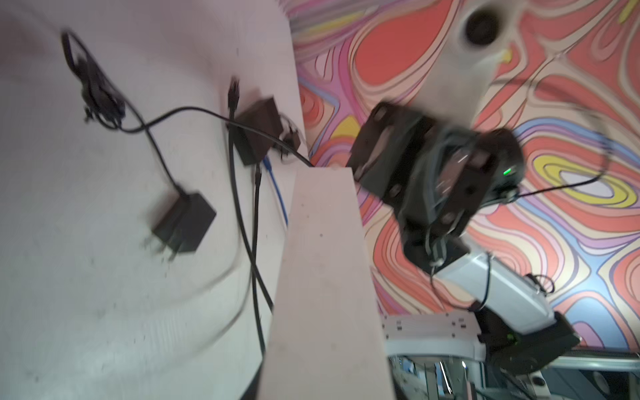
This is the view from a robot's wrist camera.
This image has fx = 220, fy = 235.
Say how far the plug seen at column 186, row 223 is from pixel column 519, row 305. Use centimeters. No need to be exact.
roughly 42 cm

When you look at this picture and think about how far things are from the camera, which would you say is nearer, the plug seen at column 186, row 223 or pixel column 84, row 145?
pixel column 84, row 145

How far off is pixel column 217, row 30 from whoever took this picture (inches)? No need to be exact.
roughly 13 in

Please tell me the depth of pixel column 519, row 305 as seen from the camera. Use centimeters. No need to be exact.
roughly 30 cm

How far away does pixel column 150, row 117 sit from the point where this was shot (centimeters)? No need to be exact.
roughly 22 cm

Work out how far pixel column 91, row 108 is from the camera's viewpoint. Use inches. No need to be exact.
roughly 7 in

